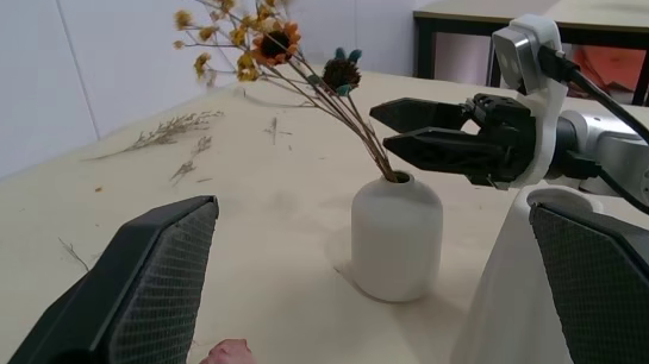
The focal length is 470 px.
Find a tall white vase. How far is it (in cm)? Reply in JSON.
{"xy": [397, 218], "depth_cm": 34.2}
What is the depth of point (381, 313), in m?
0.36
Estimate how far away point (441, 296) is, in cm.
37.0
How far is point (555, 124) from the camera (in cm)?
30.3
